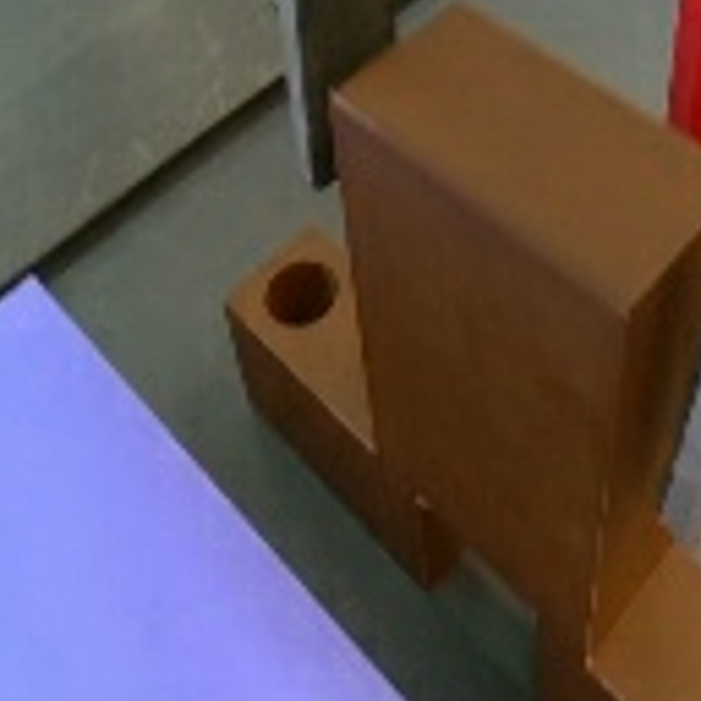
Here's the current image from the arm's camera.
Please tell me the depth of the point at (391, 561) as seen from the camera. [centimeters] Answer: 21.5
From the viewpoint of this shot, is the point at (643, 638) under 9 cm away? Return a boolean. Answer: False
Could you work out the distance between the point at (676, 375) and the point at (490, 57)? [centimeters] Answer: 5.0
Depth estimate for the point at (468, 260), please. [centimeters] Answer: 13.4
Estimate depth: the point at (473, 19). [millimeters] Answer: 153
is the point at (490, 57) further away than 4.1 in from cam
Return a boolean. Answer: True
